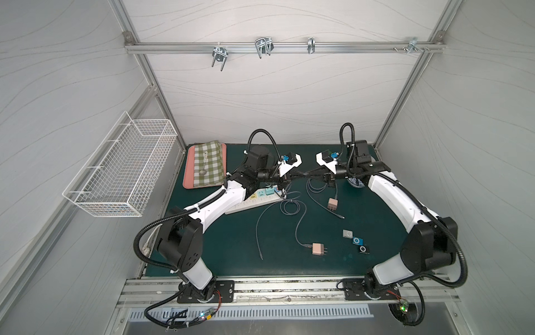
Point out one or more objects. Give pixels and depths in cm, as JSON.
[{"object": "pink charger", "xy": [318, 249], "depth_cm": 82.8}, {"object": "silver mp3 player", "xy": [346, 233], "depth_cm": 89.0}, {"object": "grey cable on teal charger", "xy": [257, 243], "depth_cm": 87.4}, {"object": "blue mp3 player", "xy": [356, 241], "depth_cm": 86.4}, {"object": "green checkered cloth", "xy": [214, 166], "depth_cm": 111.6}, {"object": "white wire basket", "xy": [120, 177], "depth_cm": 69.3}]
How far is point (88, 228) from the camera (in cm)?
61.6
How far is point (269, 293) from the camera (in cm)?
75.3
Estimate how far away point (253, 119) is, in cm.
117.4
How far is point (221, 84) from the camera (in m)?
0.972
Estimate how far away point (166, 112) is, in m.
1.048
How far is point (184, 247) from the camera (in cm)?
44.7
